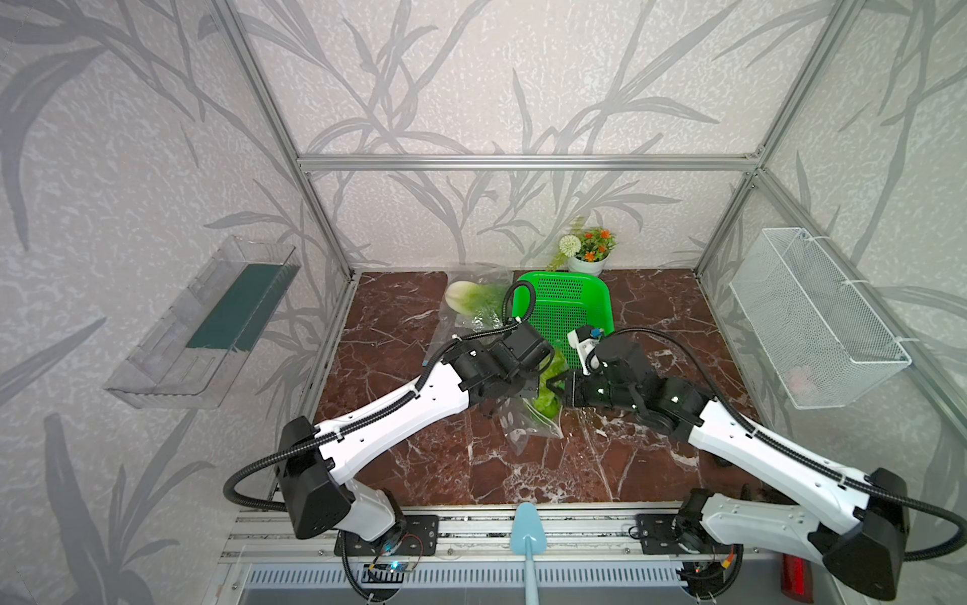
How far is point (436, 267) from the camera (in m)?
1.267
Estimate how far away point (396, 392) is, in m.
0.469
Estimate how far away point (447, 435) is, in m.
0.887
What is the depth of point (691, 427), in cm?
49.6
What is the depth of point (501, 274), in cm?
111.6
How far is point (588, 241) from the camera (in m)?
1.094
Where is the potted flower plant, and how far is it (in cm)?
(586, 252), 110.1 cm
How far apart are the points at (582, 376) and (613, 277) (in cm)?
64.3
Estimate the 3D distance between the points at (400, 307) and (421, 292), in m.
0.086
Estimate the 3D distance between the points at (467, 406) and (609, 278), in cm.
84.2
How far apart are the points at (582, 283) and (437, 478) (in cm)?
64.6
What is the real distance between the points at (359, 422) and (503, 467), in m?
0.492
